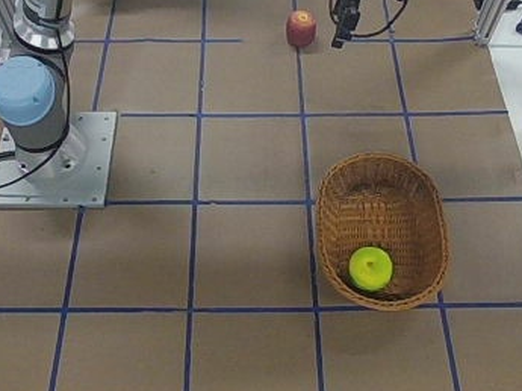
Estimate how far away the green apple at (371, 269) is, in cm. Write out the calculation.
True span ≈ 7.6 cm
Edge pixels: (350, 269), (392, 269)
Span in the image = 392 - 350 = 42 px
Focal length ≈ 560 px
Depth = focal length * true span / span in the image = 560 * 7.6 / 42 = 101.3 cm
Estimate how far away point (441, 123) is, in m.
1.283
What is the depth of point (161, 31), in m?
1.436
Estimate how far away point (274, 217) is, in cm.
116.5
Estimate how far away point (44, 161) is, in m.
1.144
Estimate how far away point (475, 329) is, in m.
1.037
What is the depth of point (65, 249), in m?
1.130
